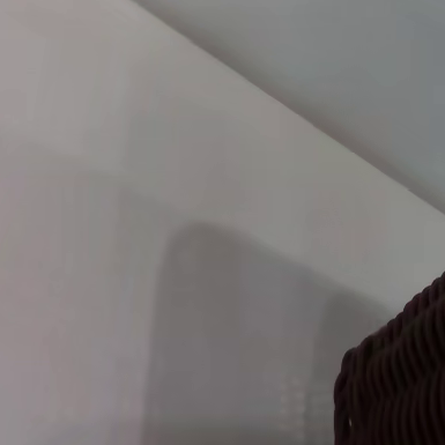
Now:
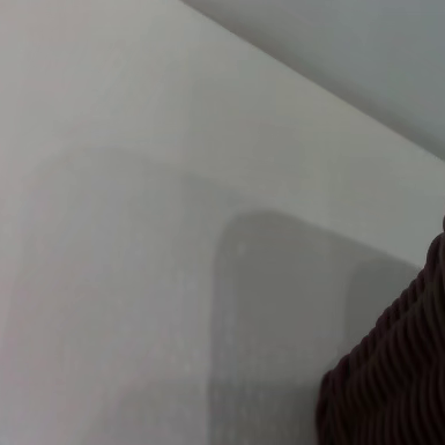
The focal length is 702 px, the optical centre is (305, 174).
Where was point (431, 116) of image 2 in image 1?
[390, 146]
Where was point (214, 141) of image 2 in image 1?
[205, 161]
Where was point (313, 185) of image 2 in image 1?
[289, 203]
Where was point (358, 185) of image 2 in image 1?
[327, 205]
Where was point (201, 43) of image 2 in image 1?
[193, 74]
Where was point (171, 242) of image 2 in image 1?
[171, 246]
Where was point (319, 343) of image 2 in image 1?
[295, 340]
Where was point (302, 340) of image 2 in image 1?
[281, 336]
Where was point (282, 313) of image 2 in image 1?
[264, 312]
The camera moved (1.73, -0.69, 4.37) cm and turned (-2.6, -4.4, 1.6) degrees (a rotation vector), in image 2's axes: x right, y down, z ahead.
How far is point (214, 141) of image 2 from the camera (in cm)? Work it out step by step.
Same point in image 1: (205, 161)
Lens distortion: small
Corrected for the turn = (205, 161) rotated by (2.6, 4.4, -1.6) degrees = (259, 131)
Parallax in x = 259 - 214 = 45 px
Pixels from centre = 259 - 305 = -46 px
Depth = (focal length * move right - pixels from centre * move ahead) / parallax = (702 * 1.73 - (-46) * 4.37) / 45 = (1214.46 - (-201.02)) / 45 = 1415.48 / 45 = 31.5 cm
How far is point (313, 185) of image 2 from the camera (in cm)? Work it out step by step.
Same point in image 1: (289, 203)
Lens distortion: small
Corrected for the turn = (289, 203) rotated by (2.6, 4.4, -1.6) degrees = (343, 171)
Parallax in x = 343 - 313 = 30 px
Pixels from centre = 343 - 305 = 38 px
Depth = (focal length * move right - pixels from centre * move ahead) / parallax = (702 * 1.73 - 38 * 4.37) / 30 = (1214.46 - 166.06) / 30 = 1048.4 / 30 = 34.9 cm
